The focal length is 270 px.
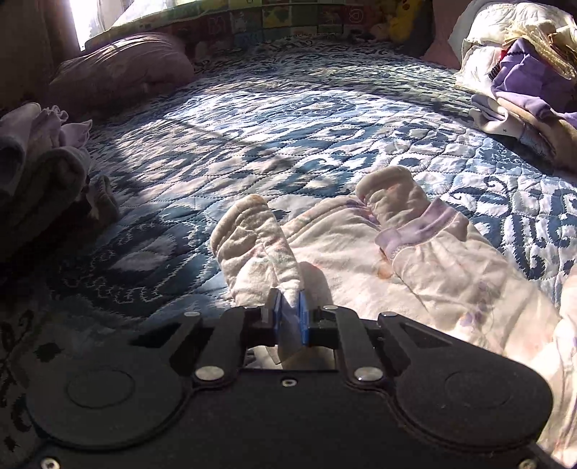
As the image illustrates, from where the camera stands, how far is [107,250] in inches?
9.94

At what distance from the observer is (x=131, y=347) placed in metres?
0.06

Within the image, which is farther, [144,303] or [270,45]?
[270,45]

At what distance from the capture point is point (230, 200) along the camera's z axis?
11.28 inches

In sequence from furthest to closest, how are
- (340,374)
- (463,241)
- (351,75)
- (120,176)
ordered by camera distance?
(351,75) > (120,176) > (463,241) > (340,374)

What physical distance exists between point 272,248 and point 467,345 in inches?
5.17

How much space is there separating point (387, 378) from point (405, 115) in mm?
492

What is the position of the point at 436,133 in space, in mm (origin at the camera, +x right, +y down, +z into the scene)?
(244, -166, 378)

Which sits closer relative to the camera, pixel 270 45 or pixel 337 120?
pixel 337 120

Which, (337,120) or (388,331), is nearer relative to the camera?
(388,331)

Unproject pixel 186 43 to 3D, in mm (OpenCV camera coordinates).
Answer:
(-563, -1034, 1124)

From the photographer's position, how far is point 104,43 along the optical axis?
892mm

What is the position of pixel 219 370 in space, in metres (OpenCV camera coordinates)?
(-0.018, 0.035, 0.061)

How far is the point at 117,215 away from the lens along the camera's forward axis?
0.30 meters

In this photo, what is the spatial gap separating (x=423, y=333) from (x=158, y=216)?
0.29 meters

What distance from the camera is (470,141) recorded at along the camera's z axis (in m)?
0.37

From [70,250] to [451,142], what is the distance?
0.56 m

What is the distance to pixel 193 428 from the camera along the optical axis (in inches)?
1.66

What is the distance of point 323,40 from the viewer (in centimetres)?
130.4

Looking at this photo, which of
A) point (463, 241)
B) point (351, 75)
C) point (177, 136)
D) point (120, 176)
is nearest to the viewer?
point (463, 241)

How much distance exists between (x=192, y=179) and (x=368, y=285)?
0.26 metres

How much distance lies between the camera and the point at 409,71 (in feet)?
2.57

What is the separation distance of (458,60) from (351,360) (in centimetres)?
130.6
